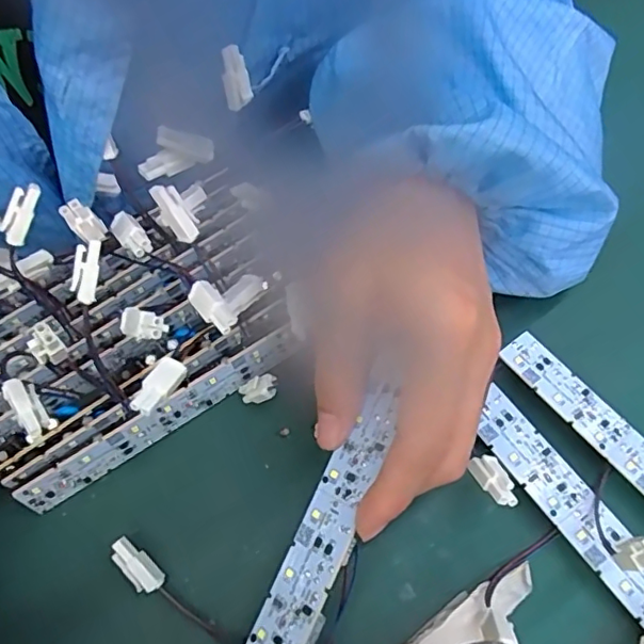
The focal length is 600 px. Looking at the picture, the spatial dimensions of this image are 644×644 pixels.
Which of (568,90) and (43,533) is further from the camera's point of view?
(568,90)

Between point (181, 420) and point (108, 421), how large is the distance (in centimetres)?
3.3

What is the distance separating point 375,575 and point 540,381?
114 mm

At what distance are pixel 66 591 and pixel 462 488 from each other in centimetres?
18.3

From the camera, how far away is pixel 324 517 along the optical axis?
0.752 ft

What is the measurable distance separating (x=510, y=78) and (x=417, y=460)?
0.584ft

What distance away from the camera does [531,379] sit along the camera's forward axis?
277 mm

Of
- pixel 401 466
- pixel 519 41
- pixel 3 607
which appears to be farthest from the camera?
pixel 519 41

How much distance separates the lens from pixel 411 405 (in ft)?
0.683

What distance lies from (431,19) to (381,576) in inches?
10.05

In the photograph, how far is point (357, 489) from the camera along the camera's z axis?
0.741ft

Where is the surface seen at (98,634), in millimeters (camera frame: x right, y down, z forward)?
(-96, 135, 258)

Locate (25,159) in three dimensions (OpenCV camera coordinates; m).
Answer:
(-0.131, -0.072, 0.264)

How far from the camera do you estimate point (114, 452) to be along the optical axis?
27.2 cm

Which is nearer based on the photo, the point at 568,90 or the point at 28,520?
the point at 28,520

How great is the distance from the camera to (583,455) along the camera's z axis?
26.7 cm

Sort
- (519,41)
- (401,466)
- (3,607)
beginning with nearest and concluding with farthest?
1. (401,466)
2. (3,607)
3. (519,41)

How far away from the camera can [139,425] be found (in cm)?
26.9

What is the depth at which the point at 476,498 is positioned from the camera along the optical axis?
0.269m

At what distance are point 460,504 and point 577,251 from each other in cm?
12.4

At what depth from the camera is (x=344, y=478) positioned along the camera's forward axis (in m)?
0.231

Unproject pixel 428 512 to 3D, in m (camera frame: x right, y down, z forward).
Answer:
(0.048, 0.086, 0.269)
